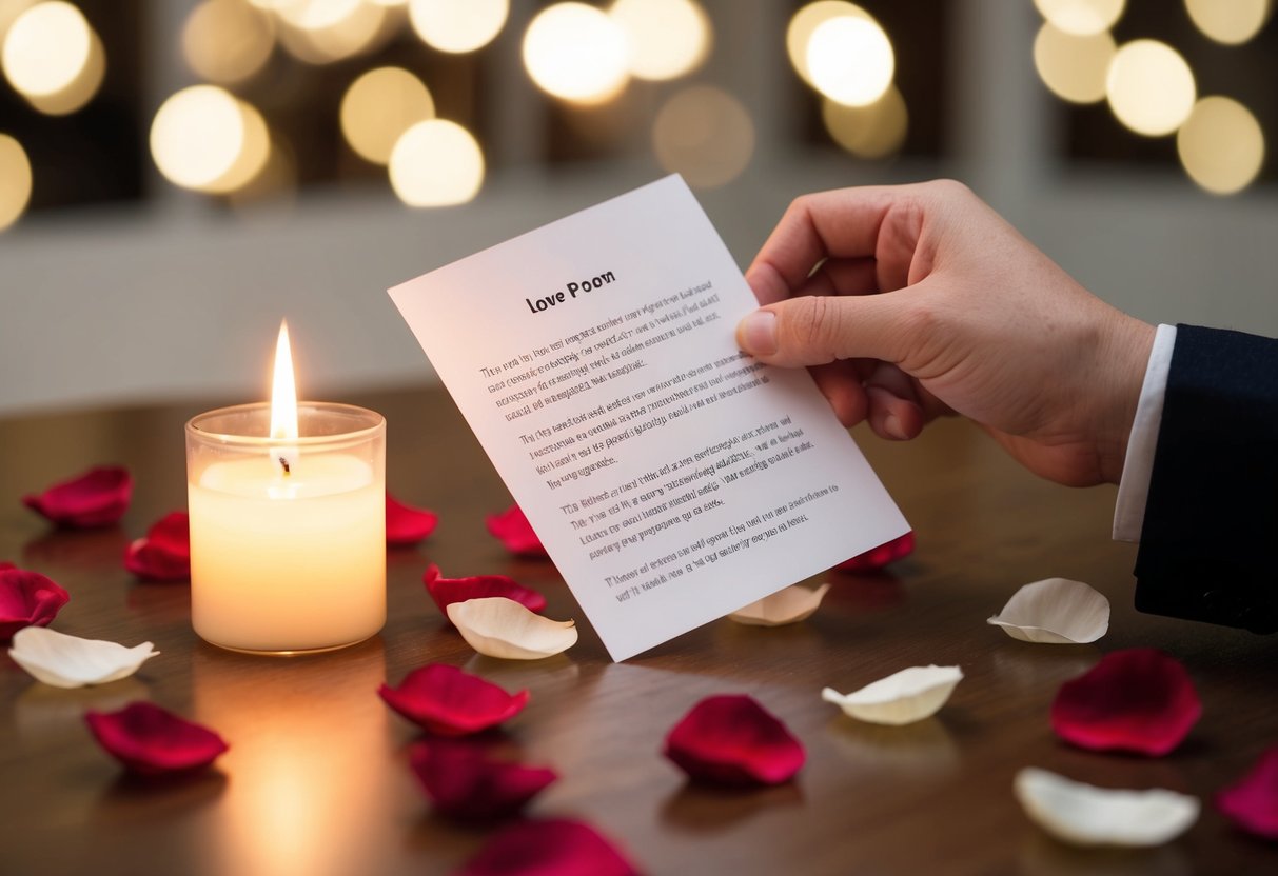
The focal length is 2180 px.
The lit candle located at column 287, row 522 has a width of 6.2 centimetres.
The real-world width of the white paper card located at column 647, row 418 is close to 10.7 centimetres.
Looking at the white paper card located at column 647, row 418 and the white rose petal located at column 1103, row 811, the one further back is the white paper card.
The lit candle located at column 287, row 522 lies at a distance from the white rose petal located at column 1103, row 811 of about 27.4 centimetres.
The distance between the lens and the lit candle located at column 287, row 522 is 70.2 centimetres.
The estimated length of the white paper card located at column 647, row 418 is 15.5 centimetres.
